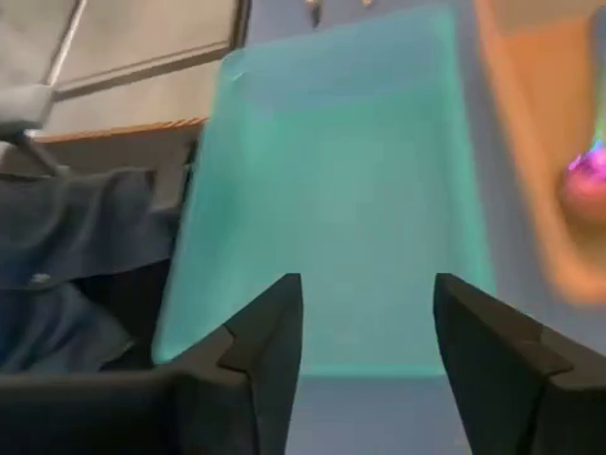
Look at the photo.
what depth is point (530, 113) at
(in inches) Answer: 11.6 in
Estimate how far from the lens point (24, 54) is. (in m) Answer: 2.258 m
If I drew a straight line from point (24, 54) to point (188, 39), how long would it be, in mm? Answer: 1051 mm
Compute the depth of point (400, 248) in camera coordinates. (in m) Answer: 0.287 m
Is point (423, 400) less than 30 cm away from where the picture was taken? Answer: Yes
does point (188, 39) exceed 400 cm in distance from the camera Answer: No
